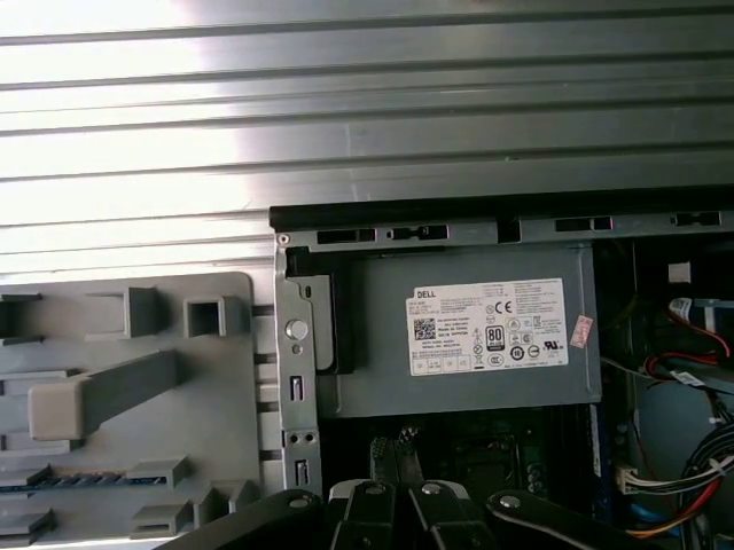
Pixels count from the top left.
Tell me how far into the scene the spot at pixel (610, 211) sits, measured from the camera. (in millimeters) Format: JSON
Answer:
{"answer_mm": 212}
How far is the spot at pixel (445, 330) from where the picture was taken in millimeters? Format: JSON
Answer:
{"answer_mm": 220}
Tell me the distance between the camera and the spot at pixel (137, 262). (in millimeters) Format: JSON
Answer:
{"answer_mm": 376}
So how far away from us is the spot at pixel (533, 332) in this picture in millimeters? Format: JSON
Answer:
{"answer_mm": 220}
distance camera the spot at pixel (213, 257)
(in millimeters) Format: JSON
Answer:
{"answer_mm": 376}
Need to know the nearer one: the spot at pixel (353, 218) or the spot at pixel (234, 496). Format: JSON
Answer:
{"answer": "spot at pixel (353, 218)"}
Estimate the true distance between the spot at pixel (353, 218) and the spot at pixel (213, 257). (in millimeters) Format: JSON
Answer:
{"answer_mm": 206}
